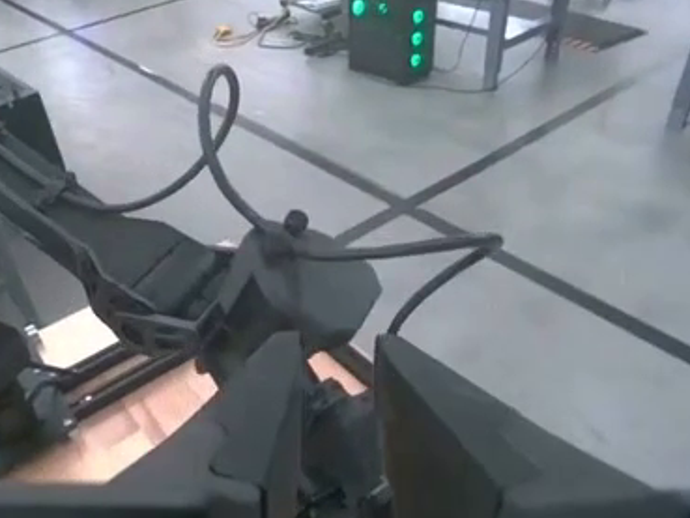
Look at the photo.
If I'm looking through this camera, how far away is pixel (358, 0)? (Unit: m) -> Around 3.63 m.
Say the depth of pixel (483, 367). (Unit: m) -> Roughly 1.88 m.
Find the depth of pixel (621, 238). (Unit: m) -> It's roughly 2.38 m from the lens.
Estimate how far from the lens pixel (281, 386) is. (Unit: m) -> Close to 0.08 m.
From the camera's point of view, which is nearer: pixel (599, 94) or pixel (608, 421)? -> The nearer one is pixel (608, 421).
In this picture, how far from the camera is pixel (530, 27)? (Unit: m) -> Depth: 3.88 m.
